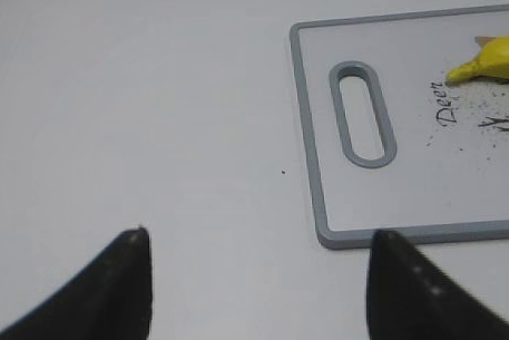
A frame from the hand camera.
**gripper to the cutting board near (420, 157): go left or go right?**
right

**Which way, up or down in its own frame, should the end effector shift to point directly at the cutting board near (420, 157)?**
down

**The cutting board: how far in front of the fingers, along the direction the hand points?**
around 268 mm

